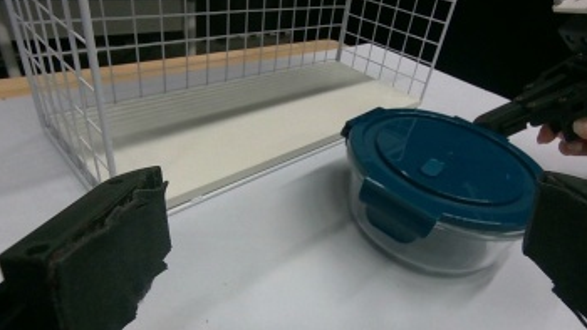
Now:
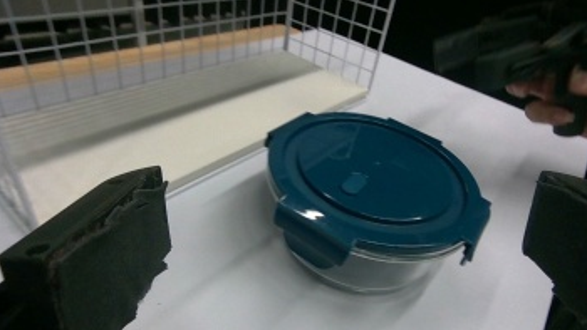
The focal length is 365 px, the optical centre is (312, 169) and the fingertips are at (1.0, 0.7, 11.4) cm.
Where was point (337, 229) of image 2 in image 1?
[422, 203]
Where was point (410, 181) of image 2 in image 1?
[482, 170]
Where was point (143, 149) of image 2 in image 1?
[209, 142]
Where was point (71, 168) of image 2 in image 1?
[144, 155]
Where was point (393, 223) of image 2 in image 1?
[472, 204]
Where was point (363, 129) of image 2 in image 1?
[433, 124]
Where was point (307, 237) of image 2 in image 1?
[392, 211]
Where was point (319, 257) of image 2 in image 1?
[402, 230]
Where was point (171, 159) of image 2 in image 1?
[238, 152]
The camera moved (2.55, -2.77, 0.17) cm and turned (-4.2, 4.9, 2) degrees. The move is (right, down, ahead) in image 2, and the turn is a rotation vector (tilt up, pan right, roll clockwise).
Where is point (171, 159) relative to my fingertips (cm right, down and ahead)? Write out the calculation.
In image 1: (238, 152)
Lens distortion: small
Without the rotation = (238, 152) rotated by (4.2, -4.9, -2) degrees = (203, 128)
Shift in x = 203 - 171 = 32 px
Pixels from centre = 203 - 312 = -109 px
Depth = (focal length * move right - pixels from centre * move ahead) / shift = (365 * 2.55 - (-109) * 0.17) / 32 = (930.75 - (-18.53)) / 32 = 949.28 / 32 = 29.7 cm
Right of the camera = (x - centre x) * depth / focal length = (171 - 312) * 29.7 / 365 = -11.5 cm
Down from the camera = (y - centre y) * depth / focal length = (159 - 169) * 29.7 / 365 = -0.8 cm
From the fingertips = (right, down, depth) - fingertips = (-11.5, -0.8, 29.7) - (1.0, 0.7, 11.4) = (-12.5, -1.5, 18.3) cm
Is that point where the fingertips would close? no
